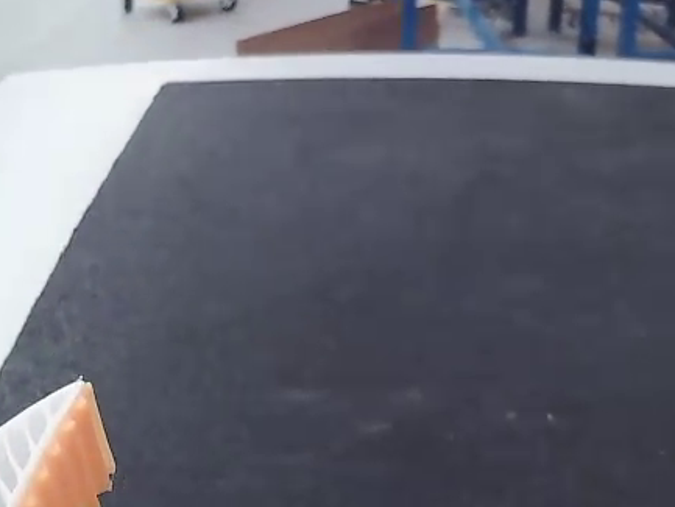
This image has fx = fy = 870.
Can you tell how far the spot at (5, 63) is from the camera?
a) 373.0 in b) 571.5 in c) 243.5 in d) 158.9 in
d) 158.9 in
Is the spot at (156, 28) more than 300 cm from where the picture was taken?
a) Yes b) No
a) Yes
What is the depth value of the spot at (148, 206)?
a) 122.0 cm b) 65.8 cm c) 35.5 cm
b) 65.8 cm
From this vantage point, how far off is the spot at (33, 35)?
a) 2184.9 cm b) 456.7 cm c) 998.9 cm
b) 456.7 cm
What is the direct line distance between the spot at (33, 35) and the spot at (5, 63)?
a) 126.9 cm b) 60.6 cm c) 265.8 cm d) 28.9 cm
b) 60.6 cm
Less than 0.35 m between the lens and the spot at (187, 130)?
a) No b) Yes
a) No
